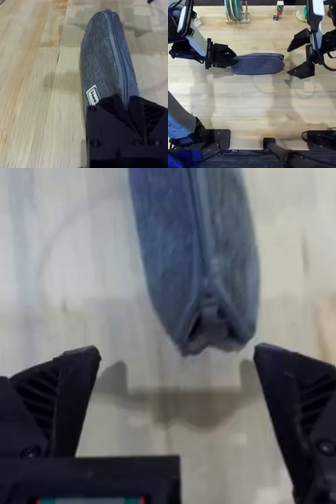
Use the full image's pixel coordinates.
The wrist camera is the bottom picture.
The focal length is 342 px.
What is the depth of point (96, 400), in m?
0.286
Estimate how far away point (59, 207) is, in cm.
29.9
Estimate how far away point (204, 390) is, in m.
0.286
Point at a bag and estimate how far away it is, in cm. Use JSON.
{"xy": [198, 252], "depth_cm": 21.0}
